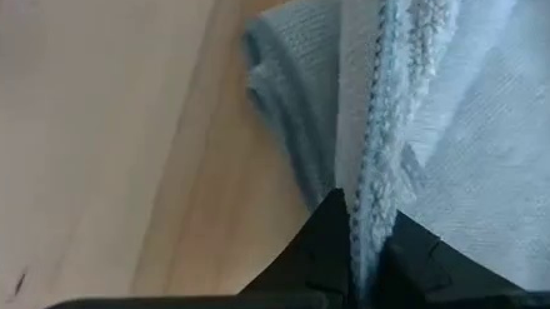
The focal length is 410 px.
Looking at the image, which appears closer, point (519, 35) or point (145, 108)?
point (145, 108)

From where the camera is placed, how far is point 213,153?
0.420 feet

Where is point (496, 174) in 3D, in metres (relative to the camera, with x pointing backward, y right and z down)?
(-0.140, 0.081, 0.007)

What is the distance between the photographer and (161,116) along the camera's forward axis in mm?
127

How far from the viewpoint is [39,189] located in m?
0.119

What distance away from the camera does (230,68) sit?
13.4 cm

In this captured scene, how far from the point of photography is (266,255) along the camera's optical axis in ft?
0.411

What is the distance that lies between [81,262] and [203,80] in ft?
0.202

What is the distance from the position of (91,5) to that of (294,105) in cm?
6.9

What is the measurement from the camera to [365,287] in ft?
0.263

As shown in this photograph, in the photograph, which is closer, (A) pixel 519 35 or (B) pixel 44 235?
(B) pixel 44 235

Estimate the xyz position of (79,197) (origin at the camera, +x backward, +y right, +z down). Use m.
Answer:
(-0.120, -0.054, 0.012)

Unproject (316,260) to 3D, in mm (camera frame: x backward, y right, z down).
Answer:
(-67, 7, 17)

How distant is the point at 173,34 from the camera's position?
0.434 feet

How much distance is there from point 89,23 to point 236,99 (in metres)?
0.049

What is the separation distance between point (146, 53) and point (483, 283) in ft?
0.370

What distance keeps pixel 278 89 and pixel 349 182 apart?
46mm

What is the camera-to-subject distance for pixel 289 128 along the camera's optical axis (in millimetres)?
130

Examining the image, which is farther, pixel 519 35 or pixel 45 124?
pixel 519 35

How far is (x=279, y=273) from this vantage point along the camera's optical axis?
0.063 metres

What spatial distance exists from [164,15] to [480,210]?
0.412 feet
